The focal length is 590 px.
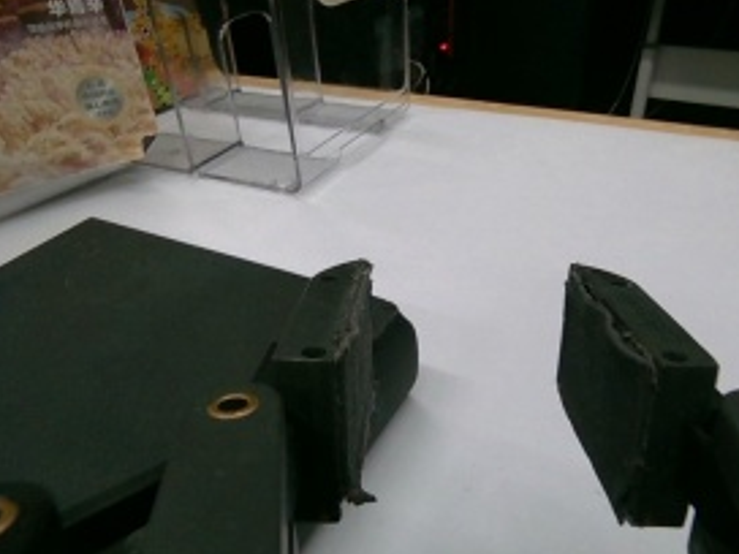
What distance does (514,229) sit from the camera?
0.294 metres

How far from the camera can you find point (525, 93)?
1643 millimetres

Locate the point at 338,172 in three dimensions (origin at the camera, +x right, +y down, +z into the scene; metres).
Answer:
(-0.018, -0.064, 0.367)

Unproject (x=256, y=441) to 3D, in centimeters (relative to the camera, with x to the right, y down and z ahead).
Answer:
(-1.2, 1.8, 6.6)

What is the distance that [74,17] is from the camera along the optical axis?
34.2cm

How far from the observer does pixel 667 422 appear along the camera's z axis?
2.77 inches

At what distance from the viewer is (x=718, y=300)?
0.771 feet

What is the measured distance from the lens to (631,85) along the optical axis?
1.679m

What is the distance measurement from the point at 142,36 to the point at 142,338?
1.118 ft

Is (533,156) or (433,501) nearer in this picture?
(433,501)

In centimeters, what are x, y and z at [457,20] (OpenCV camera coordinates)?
(26.5, -76.1, 175.1)

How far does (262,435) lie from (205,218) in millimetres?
278

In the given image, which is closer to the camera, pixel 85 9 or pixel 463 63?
pixel 85 9

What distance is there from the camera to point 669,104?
5.584 feet

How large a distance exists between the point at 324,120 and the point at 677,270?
0.274 meters

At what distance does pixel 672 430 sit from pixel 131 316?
17.1cm

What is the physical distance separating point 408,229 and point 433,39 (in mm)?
1714

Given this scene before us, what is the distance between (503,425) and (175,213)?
226mm

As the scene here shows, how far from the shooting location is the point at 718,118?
169.7 centimetres

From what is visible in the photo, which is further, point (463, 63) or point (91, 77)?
point (463, 63)

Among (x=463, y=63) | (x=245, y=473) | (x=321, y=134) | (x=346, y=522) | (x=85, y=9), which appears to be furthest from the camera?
(x=463, y=63)

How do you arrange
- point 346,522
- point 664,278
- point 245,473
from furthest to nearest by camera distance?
point 664,278 → point 346,522 → point 245,473

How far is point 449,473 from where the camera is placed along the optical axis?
17.8 cm
